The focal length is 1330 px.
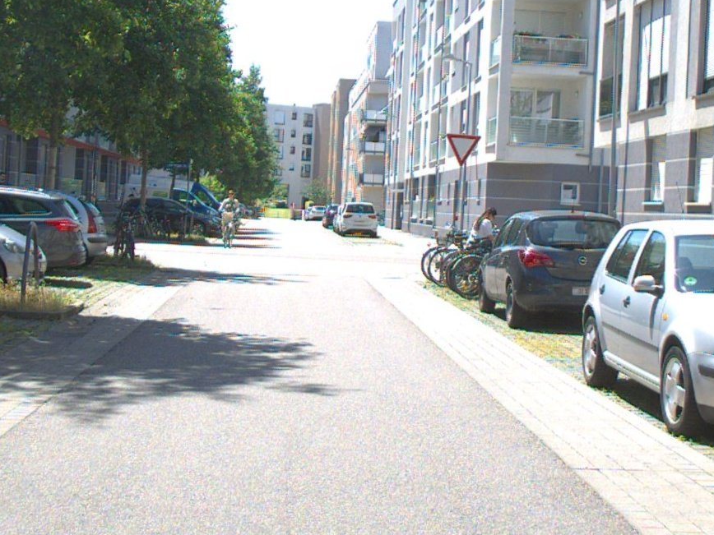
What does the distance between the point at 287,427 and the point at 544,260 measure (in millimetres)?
8473

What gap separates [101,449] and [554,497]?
2.69 m

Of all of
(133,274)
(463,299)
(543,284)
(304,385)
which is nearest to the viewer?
(304,385)

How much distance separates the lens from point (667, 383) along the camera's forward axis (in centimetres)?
968

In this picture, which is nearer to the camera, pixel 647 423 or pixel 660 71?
pixel 647 423

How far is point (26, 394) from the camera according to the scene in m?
10.2

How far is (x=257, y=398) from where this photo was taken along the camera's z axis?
1026 cm

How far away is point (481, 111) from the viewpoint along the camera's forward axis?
51417 millimetres

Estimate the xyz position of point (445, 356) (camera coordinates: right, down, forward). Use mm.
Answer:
(886, 845, 13424)

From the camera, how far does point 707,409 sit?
355 inches

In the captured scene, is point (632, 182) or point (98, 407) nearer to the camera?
point (98, 407)

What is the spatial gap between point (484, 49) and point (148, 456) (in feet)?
148

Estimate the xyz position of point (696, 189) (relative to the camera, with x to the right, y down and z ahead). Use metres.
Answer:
(6.34, -1.40, 24.97)

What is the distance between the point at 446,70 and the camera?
65.1 m

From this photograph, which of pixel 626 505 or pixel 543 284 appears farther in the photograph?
pixel 543 284

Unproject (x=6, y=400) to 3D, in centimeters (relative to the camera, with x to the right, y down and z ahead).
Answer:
(-263, 96, 998)

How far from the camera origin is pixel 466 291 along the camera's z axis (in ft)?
73.6

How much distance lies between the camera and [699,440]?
8.85 metres

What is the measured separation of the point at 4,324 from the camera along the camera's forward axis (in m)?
15.2

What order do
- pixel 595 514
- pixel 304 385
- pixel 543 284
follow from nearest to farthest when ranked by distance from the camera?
pixel 595 514
pixel 304 385
pixel 543 284

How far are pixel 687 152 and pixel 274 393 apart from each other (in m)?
16.4

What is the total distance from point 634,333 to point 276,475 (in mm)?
4172

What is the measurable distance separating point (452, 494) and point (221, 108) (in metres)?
44.5
